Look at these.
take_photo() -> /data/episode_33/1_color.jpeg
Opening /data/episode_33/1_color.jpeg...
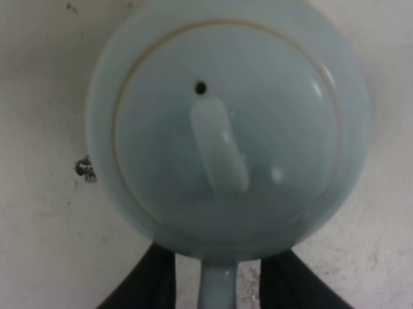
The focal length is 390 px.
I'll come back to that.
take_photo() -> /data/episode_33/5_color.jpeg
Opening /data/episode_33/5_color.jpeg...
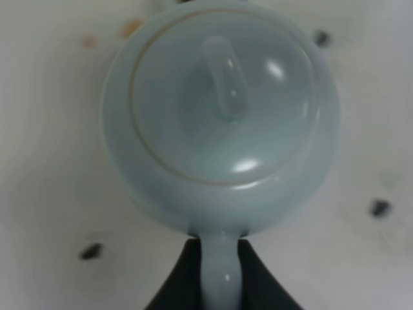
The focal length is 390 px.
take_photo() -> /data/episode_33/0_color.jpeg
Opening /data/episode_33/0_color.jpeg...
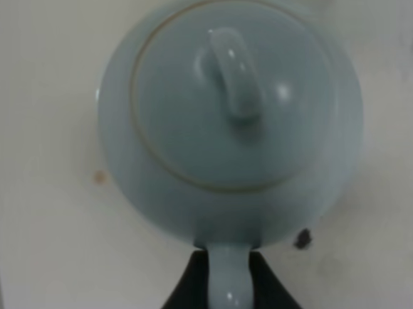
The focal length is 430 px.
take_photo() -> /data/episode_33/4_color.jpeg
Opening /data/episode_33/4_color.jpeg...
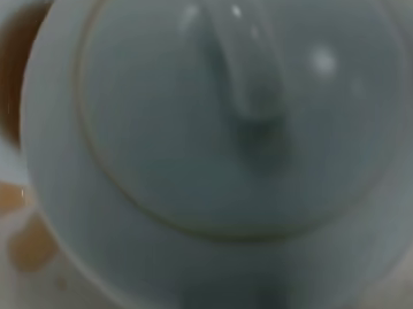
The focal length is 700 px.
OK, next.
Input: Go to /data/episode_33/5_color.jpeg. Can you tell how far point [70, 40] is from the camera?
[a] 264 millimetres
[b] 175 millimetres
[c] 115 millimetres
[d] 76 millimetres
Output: [a] 264 millimetres
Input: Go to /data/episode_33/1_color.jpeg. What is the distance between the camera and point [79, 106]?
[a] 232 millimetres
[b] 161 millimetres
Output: [b] 161 millimetres
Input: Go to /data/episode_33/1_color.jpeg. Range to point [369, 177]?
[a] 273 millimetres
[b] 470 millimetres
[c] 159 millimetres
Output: [c] 159 millimetres
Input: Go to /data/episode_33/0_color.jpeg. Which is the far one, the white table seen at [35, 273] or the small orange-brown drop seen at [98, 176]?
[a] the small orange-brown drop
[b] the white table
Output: [b] the white table
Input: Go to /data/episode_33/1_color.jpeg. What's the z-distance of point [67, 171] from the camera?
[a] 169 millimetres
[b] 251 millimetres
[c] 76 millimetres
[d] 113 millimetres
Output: [a] 169 millimetres
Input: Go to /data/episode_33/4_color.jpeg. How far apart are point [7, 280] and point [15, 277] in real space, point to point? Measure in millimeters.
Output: 4 millimetres
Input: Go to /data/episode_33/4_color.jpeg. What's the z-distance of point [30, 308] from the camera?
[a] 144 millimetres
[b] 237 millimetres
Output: [b] 237 millimetres
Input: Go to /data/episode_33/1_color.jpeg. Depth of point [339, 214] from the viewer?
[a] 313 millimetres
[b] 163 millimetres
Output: [b] 163 millimetres
